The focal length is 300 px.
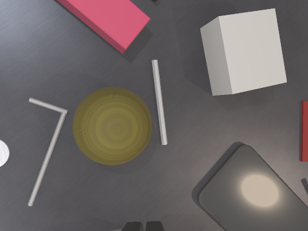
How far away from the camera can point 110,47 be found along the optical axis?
248mm

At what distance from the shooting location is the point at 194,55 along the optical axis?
264mm

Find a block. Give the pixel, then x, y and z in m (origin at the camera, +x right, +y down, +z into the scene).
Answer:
(110,19), at (-0.032, -0.071, 0.225)

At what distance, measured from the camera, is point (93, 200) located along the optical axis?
0.25m

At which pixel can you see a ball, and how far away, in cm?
(112, 126), 19.4 cm

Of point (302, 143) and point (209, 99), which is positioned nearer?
point (209, 99)

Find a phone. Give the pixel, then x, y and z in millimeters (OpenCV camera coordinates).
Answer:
(254, 197), at (92, 75, 273)

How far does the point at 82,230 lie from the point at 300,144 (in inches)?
8.58

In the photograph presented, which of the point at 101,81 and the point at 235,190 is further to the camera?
the point at 235,190

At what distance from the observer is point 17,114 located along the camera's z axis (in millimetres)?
234

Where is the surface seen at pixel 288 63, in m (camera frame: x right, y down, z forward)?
(0.130, -0.051, 0.286)

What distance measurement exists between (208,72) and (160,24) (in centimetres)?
5.9

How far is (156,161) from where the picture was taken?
0.26 meters

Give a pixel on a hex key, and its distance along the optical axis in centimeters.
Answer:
(50, 146), 23.7 centimeters

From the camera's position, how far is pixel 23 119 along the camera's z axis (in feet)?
0.77

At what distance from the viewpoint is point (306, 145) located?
0.953ft

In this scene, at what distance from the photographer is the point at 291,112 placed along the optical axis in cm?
28.9

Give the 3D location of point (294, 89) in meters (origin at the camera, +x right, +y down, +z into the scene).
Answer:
(0.137, -0.025, 0.288)

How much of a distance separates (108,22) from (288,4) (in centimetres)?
17.7

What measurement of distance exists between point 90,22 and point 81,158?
0.11m
